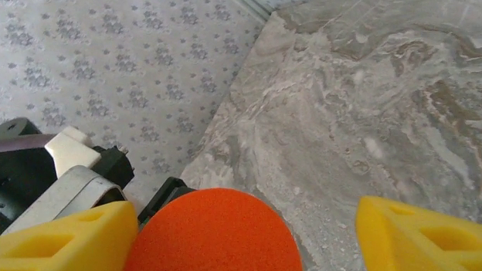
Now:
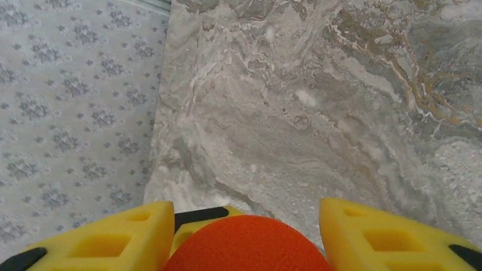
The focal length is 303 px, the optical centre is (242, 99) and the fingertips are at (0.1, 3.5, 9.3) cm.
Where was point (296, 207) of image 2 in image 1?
[326, 242]
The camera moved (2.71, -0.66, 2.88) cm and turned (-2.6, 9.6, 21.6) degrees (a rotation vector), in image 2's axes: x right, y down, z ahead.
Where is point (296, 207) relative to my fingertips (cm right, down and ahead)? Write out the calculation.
Same point in image 1: (326, 242)
Lens distortion: small, but there's too little parallax to triangulate reliably
Depth: about 31.1 cm
Right of the camera = (x - centre x) * depth / focal length = (296 - 242) * 31.1 / 303 = 5.5 cm
Down from the camera = (y - centre y) * depth / focal length = (207 - 99) * 31.1 / 303 = 11.1 cm
From the fingertips = (right, down, depth) - fingertips = (5.5, 11.1, 31.1) - (0.1, 3.5, 9.3) = (5.4, 7.6, 21.8) cm
If I closed now, would that point be between the fingertips? no
